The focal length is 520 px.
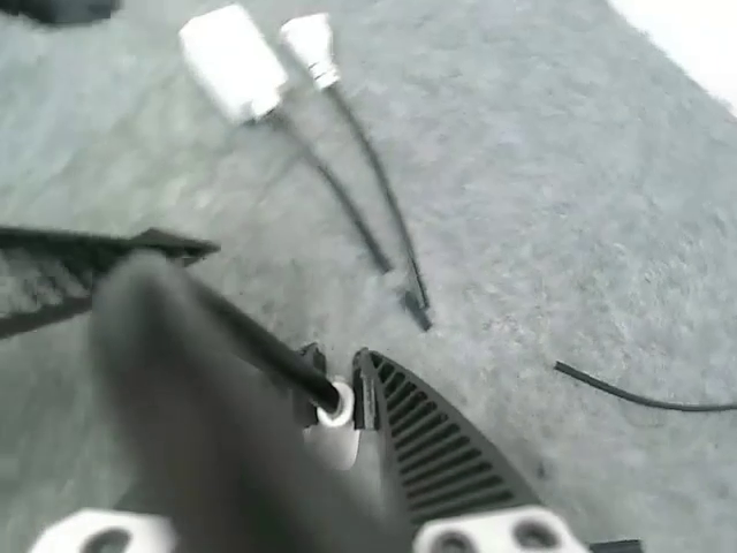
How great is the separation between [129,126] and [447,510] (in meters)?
0.233

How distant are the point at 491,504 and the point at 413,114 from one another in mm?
245

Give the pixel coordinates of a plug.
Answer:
(335, 403)

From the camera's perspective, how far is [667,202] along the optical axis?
12.56 inches

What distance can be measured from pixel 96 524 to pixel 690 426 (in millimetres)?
281

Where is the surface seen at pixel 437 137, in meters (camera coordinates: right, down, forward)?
(0.032, -0.078, 0.290)

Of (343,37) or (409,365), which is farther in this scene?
(343,37)

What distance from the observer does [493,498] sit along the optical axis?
0.269 feet

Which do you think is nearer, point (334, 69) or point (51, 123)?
point (51, 123)

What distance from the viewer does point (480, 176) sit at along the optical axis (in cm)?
28.9

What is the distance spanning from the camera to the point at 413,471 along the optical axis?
3.54 inches

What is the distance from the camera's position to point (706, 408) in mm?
271

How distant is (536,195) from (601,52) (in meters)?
0.133

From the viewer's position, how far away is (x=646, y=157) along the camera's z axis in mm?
328

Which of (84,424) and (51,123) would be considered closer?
(84,424)

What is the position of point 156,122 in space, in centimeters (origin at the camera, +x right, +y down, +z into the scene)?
(-10.6, -7.3, 24.8)

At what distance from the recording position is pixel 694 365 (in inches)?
11.05

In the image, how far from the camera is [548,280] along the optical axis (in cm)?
27.6
